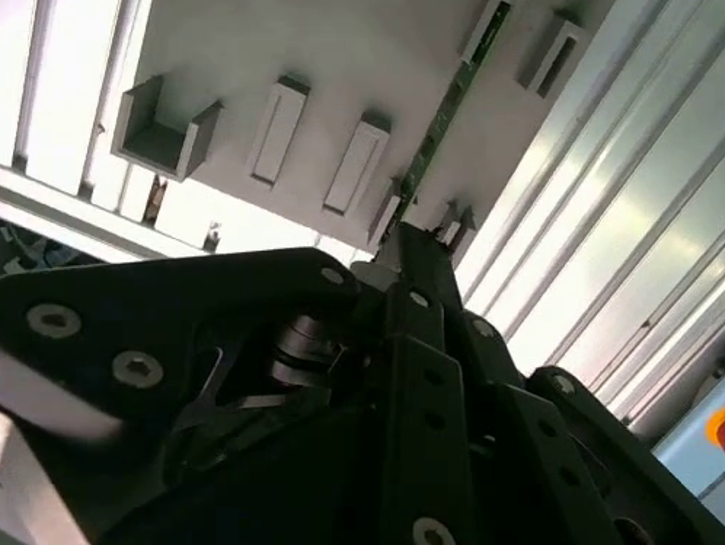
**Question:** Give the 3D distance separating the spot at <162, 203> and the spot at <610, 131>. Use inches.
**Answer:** 10.4in

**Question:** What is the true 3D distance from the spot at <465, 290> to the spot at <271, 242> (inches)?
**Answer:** 5.0in

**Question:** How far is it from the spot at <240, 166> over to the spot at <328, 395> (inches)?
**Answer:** 9.6in

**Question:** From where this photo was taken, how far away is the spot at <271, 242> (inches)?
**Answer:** 14.2in

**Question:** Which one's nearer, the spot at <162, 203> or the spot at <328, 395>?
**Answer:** the spot at <328, 395>

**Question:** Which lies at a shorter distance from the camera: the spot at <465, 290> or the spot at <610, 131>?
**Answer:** the spot at <610, 131>

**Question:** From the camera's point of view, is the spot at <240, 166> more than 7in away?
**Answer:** yes

